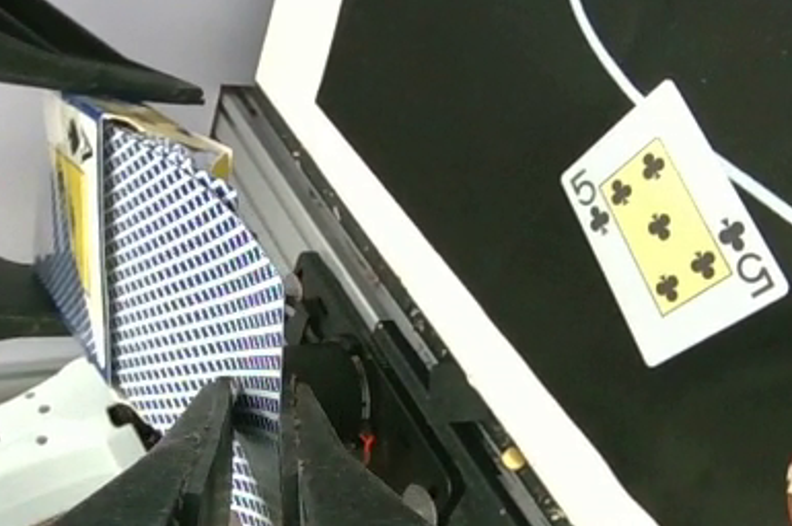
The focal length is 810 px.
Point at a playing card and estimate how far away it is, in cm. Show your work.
Position in the image: (690, 268)
Opposite edges: (611, 129), (721, 330)
Apparent size = √((721 − 611)² + (330 − 129)²) = 229 px
Physical size ≈ 8.7 cm
Depth = focal length × physical size ÷ apparent size = 810 × 8.7 ÷ 229 = 30.8 cm
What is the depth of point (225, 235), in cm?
14.4
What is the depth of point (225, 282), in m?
0.147
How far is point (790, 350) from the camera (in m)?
0.254
